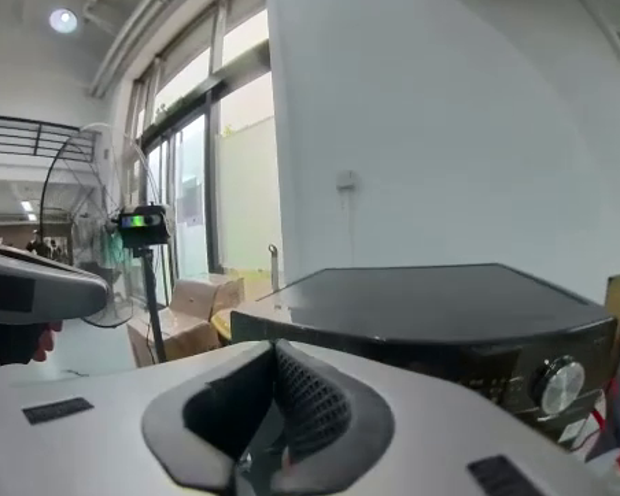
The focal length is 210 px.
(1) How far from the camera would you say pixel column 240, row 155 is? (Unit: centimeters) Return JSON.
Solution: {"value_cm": 171.8}
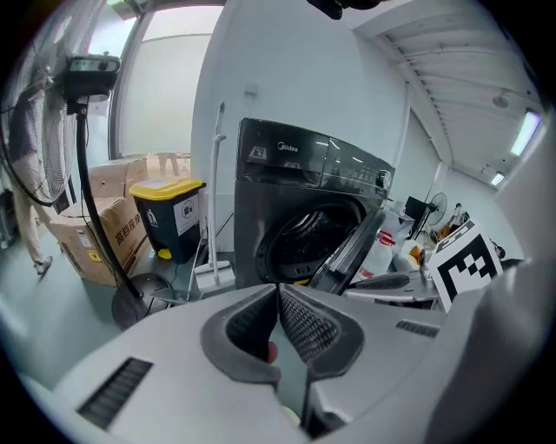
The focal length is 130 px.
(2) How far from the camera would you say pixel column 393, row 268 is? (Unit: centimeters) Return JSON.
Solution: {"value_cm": 155.5}
